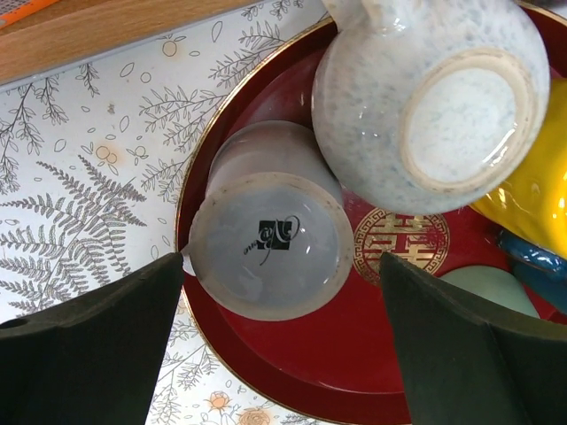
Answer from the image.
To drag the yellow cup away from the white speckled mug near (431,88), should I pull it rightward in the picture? yes
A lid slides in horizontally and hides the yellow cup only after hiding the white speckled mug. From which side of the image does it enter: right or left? left
